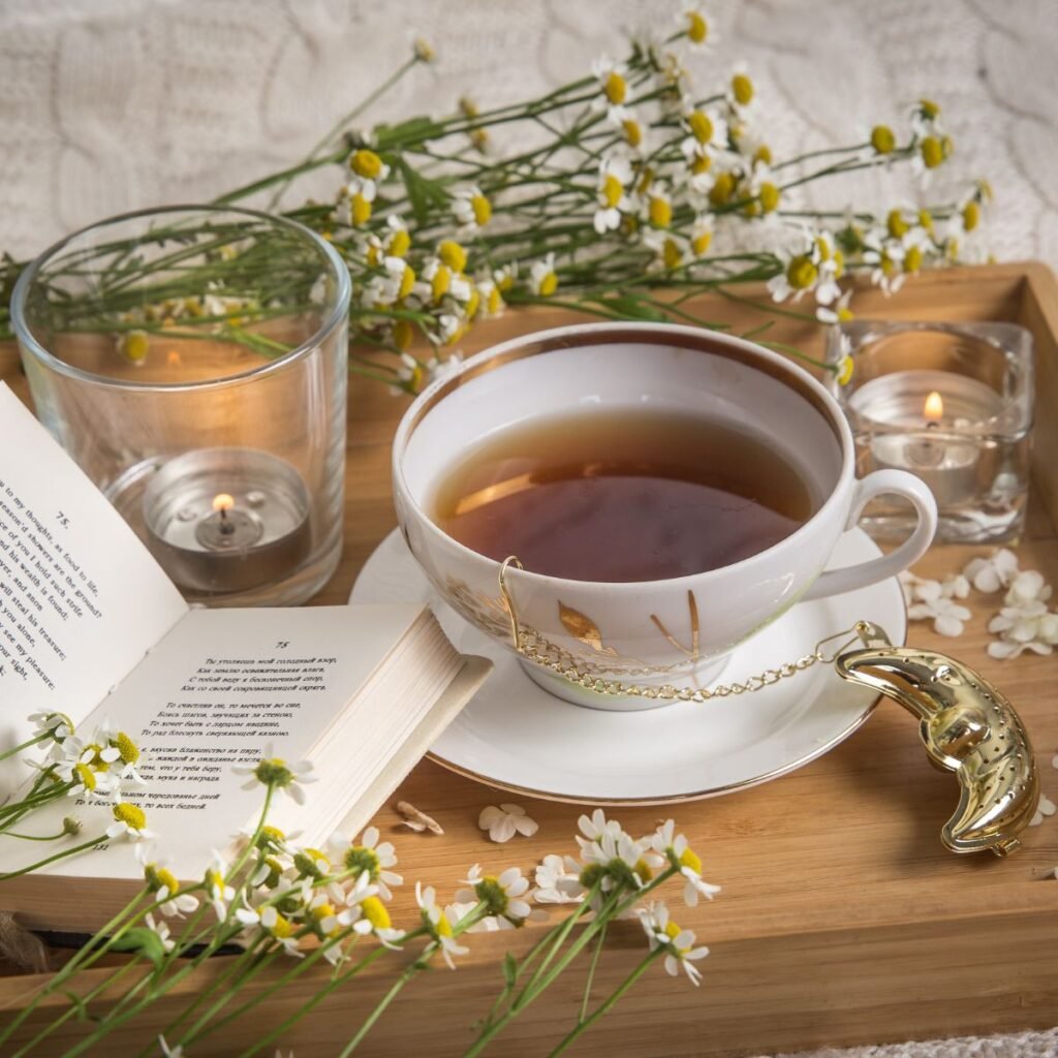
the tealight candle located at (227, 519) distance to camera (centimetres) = 56.3
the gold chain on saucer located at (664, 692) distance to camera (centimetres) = 49.2
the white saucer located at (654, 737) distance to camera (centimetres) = 49.3
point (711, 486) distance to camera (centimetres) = 51.7
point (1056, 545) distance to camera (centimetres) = 56.1
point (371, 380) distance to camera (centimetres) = 62.1
